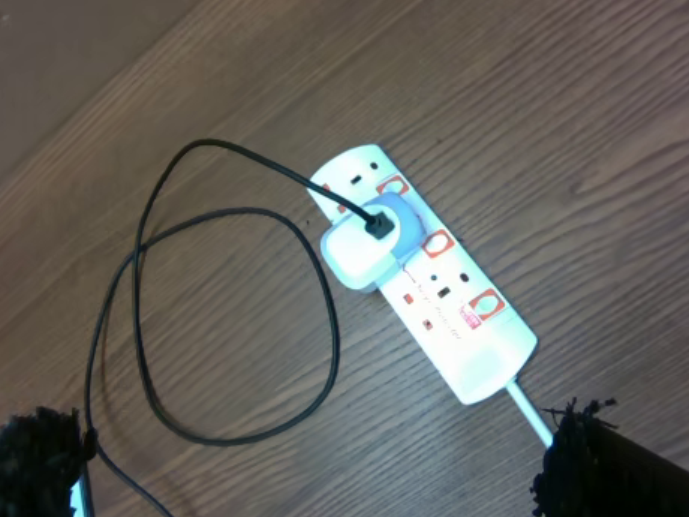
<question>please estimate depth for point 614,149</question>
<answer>350 mm</answer>
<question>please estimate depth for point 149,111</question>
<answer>482 mm</answer>
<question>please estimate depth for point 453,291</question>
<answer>339 mm</answer>
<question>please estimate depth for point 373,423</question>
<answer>361 mm</answer>
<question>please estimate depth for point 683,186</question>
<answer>333 mm</answer>
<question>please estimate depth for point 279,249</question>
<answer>411 mm</answer>
